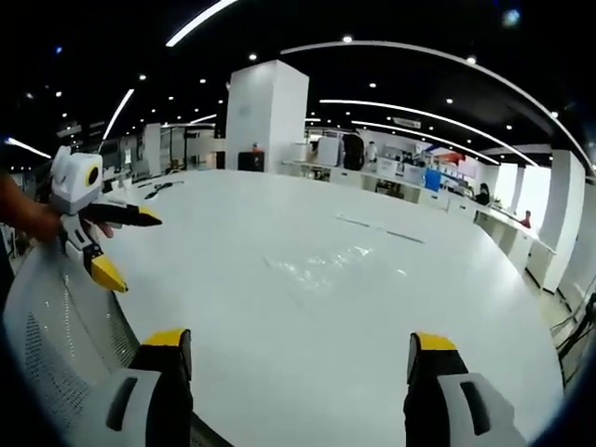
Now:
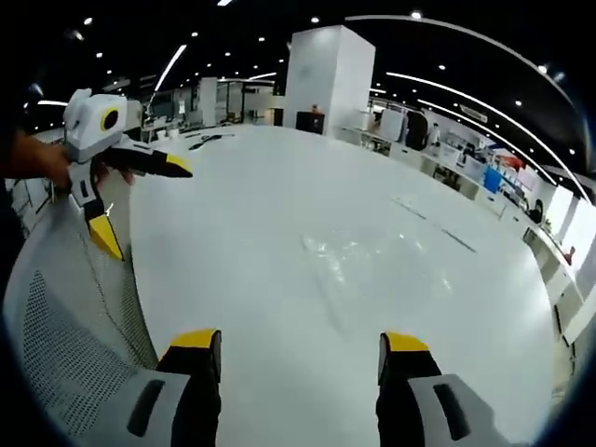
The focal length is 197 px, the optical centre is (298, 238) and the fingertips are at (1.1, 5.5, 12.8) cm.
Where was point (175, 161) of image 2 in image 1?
[146, 212]
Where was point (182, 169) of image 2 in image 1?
[152, 218]
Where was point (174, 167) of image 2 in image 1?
[146, 217]
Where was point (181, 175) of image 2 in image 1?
[152, 223]
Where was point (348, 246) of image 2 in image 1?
[309, 260]
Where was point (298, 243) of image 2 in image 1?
[262, 265]
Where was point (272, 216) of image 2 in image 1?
[235, 247]
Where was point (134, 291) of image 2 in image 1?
[126, 333]
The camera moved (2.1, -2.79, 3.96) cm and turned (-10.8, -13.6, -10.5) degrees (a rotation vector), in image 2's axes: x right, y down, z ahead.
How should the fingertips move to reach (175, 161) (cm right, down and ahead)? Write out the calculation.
Same point in image 1: (146, 212)
Lens distortion: too large to triangulate
Depth ~ 22.2 cm
Right of the camera ~ -17.4 cm
Down from the camera ~ -10.9 cm
From the fingertips = (right, down, depth) - fingertips = (-17.4, -10.9, 22.2) - (1.1, 5.5, 12.8) = (-18.5, -16.4, 9.4) cm
Would the fingertips close on that exact spot? no
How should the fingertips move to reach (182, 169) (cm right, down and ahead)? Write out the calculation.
Same point in image 1: (152, 218)
Lens distortion: too large to triangulate
Depth ~ 23.2 cm
Right of the camera ~ -16.6 cm
Down from the camera ~ -9.8 cm
From the fingertips = (right, down, depth) - fingertips = (-16.6, -9.8, 23.2) - (1.1, 5.5, 12.8) = (-17.7, -15.3, 10.4) cm
Would the fingertips close on that exact spot? no
